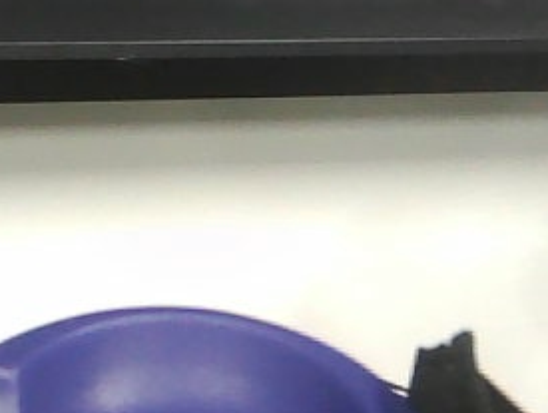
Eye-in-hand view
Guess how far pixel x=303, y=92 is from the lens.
38.1 centimetres
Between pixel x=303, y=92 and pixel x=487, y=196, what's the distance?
14.7 centimetres
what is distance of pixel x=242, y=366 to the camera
12.6 centimetres
